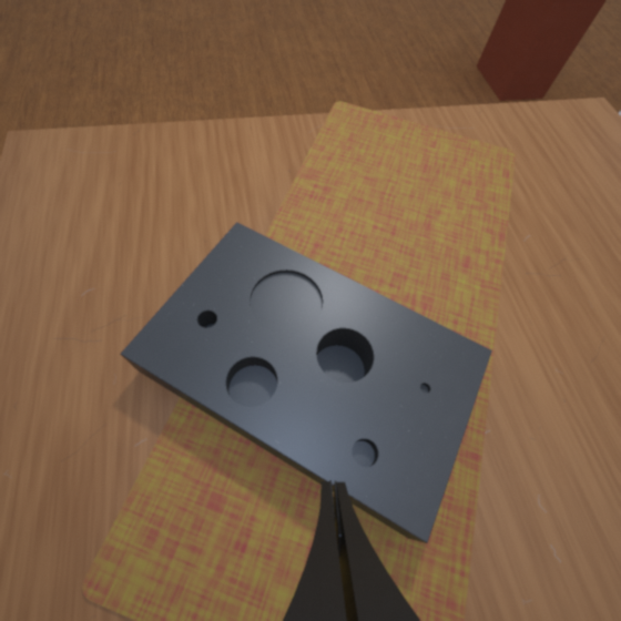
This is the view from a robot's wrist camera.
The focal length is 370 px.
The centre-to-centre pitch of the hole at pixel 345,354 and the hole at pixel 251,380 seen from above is 6.3 cm.
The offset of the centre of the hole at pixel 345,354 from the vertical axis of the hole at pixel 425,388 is 5.6 cm.
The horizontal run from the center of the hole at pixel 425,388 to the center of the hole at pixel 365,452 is 5.8 cm.
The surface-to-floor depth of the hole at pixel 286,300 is 0.4 cm.
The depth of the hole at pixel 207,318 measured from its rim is 2.2 cm.
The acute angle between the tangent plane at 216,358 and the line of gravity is 90 degrees.
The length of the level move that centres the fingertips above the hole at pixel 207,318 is 12.8 cm.
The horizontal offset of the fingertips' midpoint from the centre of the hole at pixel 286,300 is 12.5 cm.
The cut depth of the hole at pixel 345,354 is 3.2 cm.
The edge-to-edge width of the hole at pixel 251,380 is 3.2 cm.
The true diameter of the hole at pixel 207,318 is 1.3 cm.
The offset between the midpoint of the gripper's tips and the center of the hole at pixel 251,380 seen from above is 7.5 cm.
